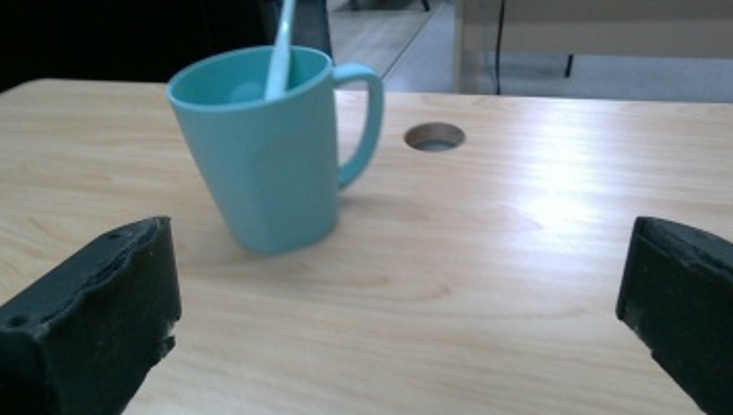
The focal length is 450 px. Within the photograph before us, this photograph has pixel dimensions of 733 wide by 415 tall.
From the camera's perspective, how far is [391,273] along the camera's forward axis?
0.252 m

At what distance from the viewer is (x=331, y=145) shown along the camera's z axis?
0.250 metres

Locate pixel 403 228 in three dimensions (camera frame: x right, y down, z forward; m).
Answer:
(0.023, 0.013, 0.281)

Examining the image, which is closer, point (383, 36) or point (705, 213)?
point (705, 213)

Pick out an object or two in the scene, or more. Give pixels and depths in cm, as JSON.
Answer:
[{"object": "mug", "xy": [269, 153], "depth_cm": 22.4}]

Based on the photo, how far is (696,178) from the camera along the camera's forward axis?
0.974ft

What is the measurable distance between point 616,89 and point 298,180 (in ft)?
6.795

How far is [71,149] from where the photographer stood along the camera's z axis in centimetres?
41.4

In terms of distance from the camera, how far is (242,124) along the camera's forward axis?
210 millimetres

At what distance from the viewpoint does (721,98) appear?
1768 millimetres

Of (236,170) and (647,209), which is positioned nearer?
(236,170)

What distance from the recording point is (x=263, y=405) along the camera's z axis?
19.5 centimetres

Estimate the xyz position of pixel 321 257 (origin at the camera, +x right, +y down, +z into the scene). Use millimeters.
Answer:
(-27, 29, 267)

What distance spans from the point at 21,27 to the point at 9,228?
1.152m

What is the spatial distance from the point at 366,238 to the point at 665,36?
1308mm

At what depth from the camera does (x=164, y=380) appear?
0.208m

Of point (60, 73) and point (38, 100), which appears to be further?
point (60, 73)

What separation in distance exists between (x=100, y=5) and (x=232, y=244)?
131.6cm
